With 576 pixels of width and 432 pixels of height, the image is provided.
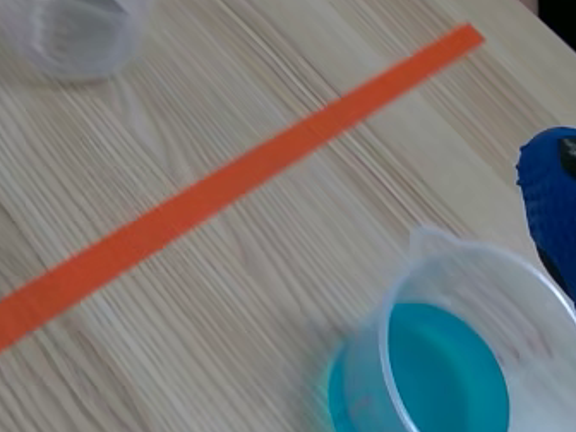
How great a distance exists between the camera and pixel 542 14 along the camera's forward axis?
2.071 feet

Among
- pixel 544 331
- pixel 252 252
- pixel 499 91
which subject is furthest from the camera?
pixel 499 91

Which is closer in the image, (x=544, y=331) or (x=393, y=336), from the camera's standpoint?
(x=544, y=331)

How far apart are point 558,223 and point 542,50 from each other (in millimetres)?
425

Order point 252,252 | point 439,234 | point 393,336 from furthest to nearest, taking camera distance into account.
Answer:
point 439,234
point 252,252
point 393,336

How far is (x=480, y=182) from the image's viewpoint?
1.337ft

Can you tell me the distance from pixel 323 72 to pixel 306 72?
12 millimetres

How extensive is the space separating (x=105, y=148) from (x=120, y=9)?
76 millimetres

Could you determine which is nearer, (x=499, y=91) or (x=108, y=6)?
(x=108, y=6)

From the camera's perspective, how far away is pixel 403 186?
389 millimetres

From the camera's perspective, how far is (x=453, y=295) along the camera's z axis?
0.306 meters

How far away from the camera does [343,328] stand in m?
0.340

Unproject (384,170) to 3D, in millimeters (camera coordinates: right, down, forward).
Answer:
(57, -27, 391)

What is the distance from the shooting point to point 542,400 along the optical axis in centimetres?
28.8

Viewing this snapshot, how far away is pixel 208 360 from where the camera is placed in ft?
1.032

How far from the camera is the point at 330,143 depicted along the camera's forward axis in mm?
389

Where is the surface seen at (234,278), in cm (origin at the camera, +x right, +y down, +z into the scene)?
(-2.6, 3.0, 33.6)

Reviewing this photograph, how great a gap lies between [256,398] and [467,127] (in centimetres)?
22.0

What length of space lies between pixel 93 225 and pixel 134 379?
0.076m

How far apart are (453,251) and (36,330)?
18.1 centimetres

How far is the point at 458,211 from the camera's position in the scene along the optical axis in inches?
15.47

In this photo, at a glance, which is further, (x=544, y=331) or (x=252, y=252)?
(x=252, y=252)

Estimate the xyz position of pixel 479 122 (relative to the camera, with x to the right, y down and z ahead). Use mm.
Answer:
(125, -61, 431)
